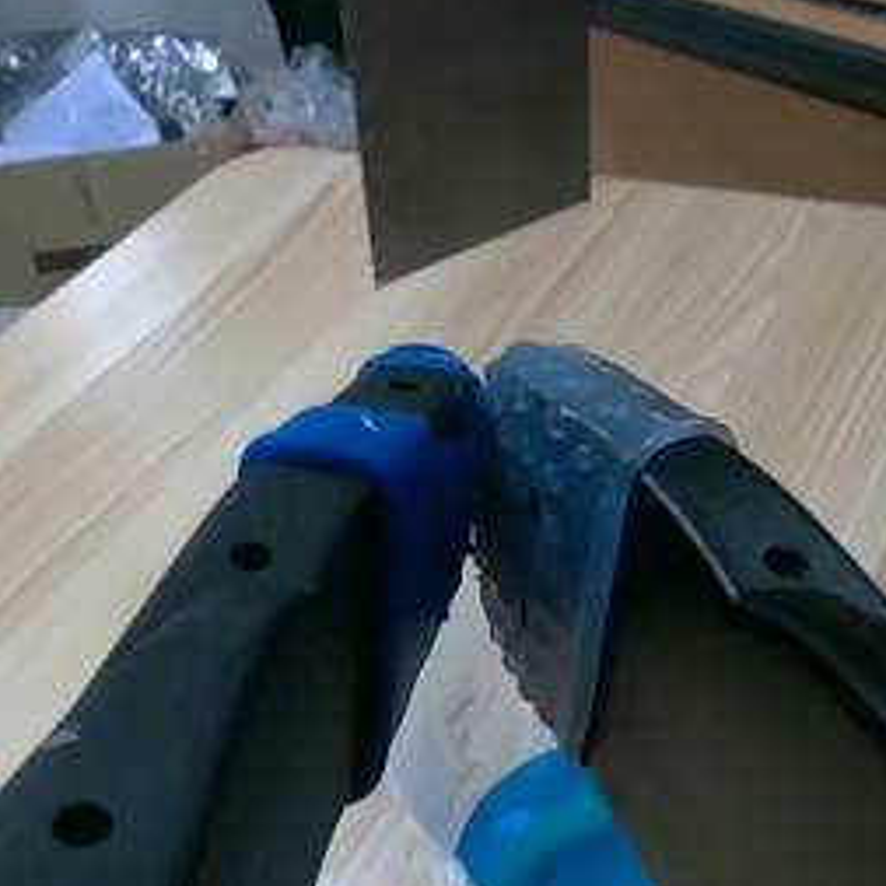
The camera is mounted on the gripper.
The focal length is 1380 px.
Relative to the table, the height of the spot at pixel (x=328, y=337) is 0 cm.
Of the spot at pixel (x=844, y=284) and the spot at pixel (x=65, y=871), the spot at pixel (x=65, y=871) is higher.
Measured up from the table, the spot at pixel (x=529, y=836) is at 3 cm.
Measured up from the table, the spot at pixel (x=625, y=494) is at 24 cm.
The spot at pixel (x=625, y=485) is 24 cm above the table.
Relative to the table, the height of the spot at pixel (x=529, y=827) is 3 cm.
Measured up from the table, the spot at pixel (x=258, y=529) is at 25 cm.
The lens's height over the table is 31 cm.
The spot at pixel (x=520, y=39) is 24 cm above the table.
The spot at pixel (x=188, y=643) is 25 cm above the table.
